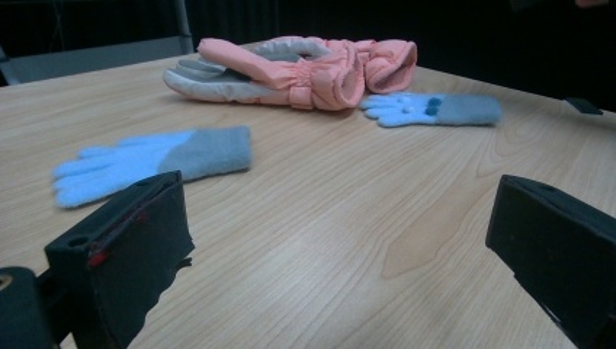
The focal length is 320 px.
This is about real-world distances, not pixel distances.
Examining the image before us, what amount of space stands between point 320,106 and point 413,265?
0.191 metres

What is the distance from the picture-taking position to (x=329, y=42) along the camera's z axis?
385 mm

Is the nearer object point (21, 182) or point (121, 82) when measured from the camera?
point (21, 182)

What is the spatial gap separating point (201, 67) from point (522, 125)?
0.338m

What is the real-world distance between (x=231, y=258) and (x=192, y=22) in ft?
3.338

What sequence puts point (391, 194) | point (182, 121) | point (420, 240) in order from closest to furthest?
1. point (420, 240)
2. point (391, 194)
3. point (182, 121)

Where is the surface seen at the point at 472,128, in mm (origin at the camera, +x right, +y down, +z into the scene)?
(160, -45, 305)

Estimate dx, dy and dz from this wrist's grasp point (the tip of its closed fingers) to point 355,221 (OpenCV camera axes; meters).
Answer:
(0.019, 0.021, 0.078)

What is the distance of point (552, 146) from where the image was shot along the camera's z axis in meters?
0.278

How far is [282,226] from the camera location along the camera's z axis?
18.7 centimetres

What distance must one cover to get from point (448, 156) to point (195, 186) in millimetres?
199

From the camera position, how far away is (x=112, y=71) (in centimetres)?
43.1

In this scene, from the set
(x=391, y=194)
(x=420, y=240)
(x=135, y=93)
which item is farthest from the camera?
(x=135, y=93)

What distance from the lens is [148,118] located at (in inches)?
12.14

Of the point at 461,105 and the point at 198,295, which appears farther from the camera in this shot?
the point at 461,105

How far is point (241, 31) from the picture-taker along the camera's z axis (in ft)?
3.359

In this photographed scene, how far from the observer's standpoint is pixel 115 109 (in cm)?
32.4

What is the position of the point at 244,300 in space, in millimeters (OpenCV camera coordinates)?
(-29, 58, 146)

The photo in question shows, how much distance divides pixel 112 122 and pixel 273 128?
15.5 centimetres

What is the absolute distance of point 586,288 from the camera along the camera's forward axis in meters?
0.063

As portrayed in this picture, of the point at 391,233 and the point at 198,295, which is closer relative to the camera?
the point at 198,295

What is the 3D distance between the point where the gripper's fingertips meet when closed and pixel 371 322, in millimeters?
65

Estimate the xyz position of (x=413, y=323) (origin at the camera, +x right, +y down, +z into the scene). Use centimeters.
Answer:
(4.6, 6.5, 13.8)

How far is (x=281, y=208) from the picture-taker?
7.89 inches

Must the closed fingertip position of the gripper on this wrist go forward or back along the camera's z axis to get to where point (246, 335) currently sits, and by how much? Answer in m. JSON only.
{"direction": "forward", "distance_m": 0.019}

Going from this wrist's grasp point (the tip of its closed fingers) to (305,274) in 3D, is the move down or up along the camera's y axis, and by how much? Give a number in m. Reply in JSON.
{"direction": "down", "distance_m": 0.043}
